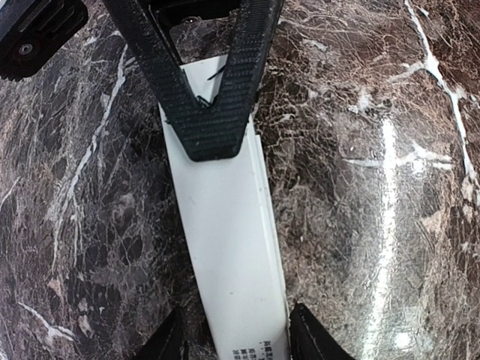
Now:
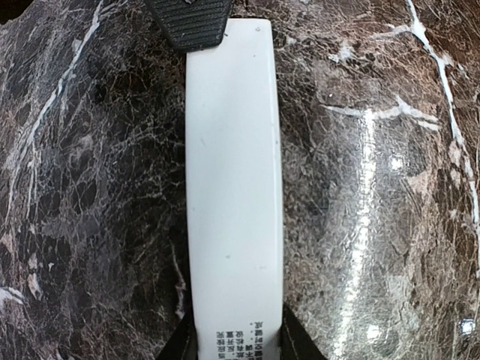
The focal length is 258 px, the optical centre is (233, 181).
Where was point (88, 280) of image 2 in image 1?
[139, 322]
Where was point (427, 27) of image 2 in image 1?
[440, 60]
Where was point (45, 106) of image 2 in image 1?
[81, 162]
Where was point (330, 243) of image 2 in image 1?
[353, 284]
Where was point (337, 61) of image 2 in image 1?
[356, 112]
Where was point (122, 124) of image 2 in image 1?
[161, 184]
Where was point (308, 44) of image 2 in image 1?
[329, 97]
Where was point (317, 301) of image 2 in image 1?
[342, 333]
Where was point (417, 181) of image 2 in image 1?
[431, 221]
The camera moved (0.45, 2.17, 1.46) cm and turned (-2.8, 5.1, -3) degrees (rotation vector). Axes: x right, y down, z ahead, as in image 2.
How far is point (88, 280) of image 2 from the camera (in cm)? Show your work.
Same point in image 1: (139, 322)
Lens distortion: too large to triangulate
Depth ≈ 11.2 cm
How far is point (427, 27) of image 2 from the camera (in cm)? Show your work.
Same point in image 1: (440, 60)
Lens distortion: too large to triangulate
Depth ≈ 11.8 cm
